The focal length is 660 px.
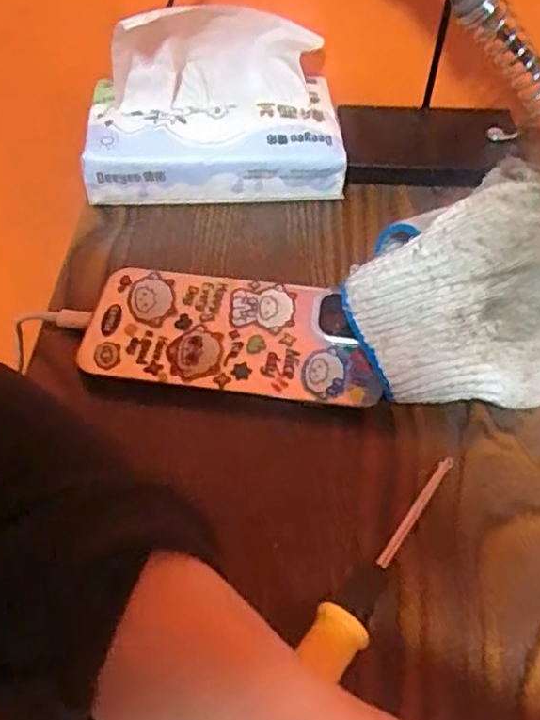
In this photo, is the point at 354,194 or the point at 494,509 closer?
the point at 494,509

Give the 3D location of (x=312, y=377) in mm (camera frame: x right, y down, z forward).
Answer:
(20, 8, 306)

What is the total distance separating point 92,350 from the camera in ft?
1.030

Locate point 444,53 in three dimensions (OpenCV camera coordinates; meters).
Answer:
(0.104, -0.184, 0.387)

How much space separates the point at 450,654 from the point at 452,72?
0.325 metres

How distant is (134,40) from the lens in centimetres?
33.7

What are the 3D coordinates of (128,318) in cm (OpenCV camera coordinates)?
(-7.0, -2.1, 32.5)

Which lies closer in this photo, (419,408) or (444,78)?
(419,408)

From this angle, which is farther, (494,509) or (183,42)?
(183,42)

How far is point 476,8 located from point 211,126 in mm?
153

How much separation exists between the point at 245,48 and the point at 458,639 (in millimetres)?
320

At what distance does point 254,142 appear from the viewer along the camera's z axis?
0.362 meters

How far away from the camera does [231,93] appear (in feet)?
1.196

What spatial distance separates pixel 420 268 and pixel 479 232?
0.029 meters

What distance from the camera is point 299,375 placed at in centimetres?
30.7

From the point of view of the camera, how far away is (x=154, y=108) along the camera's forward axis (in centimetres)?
36.5

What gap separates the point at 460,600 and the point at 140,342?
0.583 feet

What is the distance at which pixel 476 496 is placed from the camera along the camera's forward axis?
0.284 m

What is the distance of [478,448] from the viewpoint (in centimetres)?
29.8

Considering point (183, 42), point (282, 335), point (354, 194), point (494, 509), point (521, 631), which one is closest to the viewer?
point (521, 631)

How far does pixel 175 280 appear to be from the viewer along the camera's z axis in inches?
13.48

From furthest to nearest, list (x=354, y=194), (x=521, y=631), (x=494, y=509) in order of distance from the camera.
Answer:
(x=354, y=194) → (x=494, y=509) → (x=521, y=631)

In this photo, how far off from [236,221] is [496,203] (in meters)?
0.155
